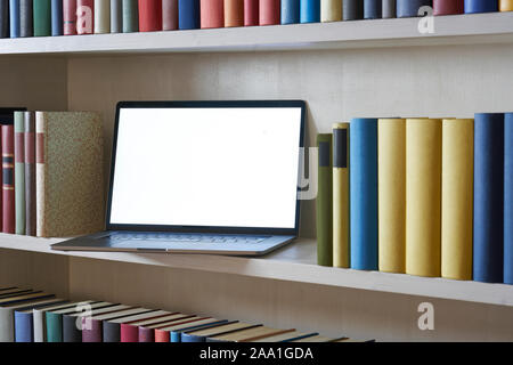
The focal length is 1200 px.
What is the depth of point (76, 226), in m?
2.26
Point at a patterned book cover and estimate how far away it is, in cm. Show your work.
Position in the image: (68, 173)
Endpoints: (68, 112), (68, 235)
Size in the image = 235 − 112 = 123 px
Physical size ≈ 23.1 cm
Distance = focal length × physical size ÷ size in the image = 1200 × 23.1 ÷ 123 = 225.4 cm
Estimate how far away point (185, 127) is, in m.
2.26
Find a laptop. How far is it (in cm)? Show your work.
Position in the image: (203, 178)
Endpoints: (53, 246), (301, 151)
Size in the image = √((301 − 53)² + (246 − 151)²) = 266 px
Physical size ≈ 49.4 cm
Distance = focal length × physical size ÷ size in the image = 1200 × 49.4 ÷ 266 = 222.9 cm
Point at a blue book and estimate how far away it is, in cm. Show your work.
Position in the image: (488, 197)
Endpoints: (488, 282), (489, 114)
Size in the image = √((489 − 488)² + (282 − 114)²) = 168 px
Physical size ≈ 24.6 cm
Distance = focal length × physical size ÷ size in the image = 1200 × 24.6 ÷ 168 = 175.7 cm
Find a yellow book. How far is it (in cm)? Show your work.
Position in the image: (457, 199)
Endpoints: (456, 278), (458, 120)
Size in the image = √((458 − 456)² + (278 − 120)²) = 158 px
Physical size ≈ 23.6 cm
Distance = focal length × physical size ÷ size in the image = 1200 × 23.6 ÷ 158 = 179.2 cm
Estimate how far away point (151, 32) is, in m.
2.07
